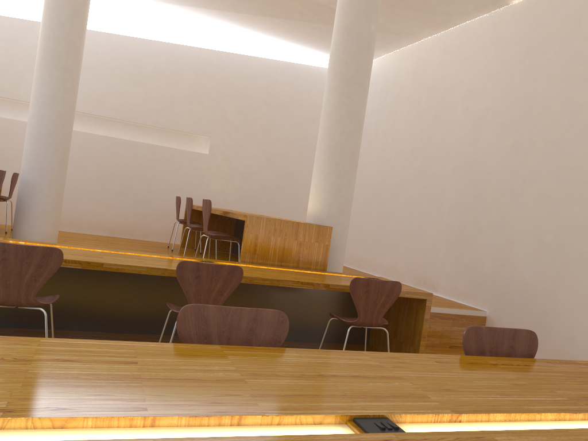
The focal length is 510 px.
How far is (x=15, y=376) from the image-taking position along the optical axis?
1094 mm

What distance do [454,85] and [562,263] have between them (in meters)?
2.58

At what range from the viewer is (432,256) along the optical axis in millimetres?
5877

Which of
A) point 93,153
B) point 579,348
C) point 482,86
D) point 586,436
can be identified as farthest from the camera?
point 93,153

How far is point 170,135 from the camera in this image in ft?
24.9

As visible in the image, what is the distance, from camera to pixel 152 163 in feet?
24.0

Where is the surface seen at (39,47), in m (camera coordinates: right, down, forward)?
(-2.55, -1.73, 5.11)

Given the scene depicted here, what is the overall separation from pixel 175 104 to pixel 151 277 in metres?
4.21

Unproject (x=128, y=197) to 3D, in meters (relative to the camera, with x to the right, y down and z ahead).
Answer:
(-2.34, -0.32, 7.22)

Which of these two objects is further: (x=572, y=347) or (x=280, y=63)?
(x=280, y=63)

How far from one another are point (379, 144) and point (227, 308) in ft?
19.6

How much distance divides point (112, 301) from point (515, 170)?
3.78 metres

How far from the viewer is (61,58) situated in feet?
16.7

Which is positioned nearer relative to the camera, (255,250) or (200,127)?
(255,250)

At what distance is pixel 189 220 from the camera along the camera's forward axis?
17.8 feet

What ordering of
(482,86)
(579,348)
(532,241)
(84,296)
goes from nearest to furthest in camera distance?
(84,296) → (579,348) → (532,241) → (482,86)

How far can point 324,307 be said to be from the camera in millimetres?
4293

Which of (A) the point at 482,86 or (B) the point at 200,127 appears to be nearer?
(A) the point at 482,86

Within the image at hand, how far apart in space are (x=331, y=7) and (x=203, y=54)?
7.29 ft

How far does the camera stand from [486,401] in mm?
1390

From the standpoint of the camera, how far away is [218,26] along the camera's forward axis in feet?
24.3

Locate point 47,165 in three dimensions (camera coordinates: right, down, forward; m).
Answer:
(-2.48, -0.55, 5.12)

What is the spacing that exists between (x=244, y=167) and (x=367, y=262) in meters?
2.34
